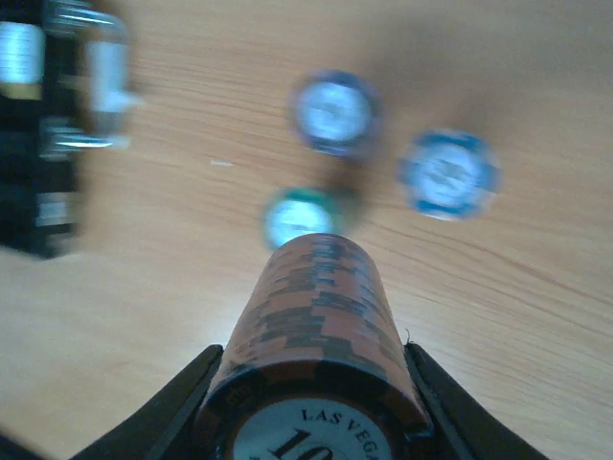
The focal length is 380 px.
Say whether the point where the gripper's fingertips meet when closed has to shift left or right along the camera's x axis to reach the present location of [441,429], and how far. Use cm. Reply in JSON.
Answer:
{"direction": "right", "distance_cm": 2.1}

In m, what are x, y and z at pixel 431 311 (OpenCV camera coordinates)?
(0.080, 0.053, 0.242)

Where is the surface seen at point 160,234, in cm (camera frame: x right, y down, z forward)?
(-11.9, 0.4, 30.5)

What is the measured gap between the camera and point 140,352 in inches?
12.77

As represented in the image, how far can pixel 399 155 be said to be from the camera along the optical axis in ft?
0.78

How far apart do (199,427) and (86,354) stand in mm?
349

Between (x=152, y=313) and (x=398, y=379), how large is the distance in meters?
0.29

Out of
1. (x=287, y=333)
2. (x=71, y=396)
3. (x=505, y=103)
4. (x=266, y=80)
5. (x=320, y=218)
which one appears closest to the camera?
(x=287, y=333)

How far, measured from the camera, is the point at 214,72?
27.5 centimetres

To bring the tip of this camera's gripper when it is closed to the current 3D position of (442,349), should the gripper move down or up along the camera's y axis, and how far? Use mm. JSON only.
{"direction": "down", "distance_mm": 44}

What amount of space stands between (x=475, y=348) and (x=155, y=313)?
247 mm

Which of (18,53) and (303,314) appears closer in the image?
(303,314)

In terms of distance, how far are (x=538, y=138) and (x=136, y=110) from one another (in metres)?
0.29

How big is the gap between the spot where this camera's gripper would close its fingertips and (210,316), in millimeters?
219

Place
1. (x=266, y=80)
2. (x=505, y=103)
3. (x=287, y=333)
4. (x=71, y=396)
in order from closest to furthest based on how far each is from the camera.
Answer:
1. (x=287, y=333)
2. (x=505, y=103)
3. (x=266, y=80)
4. (x=71, y=396)

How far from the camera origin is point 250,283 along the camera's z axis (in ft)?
0.93

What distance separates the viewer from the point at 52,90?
11.65 inches

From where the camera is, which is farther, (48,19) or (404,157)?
(48,19)

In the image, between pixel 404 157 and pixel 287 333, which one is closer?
pixel 287 333

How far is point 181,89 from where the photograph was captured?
0.935ft

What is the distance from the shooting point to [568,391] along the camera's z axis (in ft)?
0.72

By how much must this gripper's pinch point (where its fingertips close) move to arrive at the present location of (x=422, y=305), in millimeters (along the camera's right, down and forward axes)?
(74, 15, 148)

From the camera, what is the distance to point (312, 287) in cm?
8.5

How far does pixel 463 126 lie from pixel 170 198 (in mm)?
219

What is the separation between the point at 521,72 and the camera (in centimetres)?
21.1

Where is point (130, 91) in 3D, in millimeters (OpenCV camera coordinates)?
(-141, -110, 298)

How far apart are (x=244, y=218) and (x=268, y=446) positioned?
9.19 inches
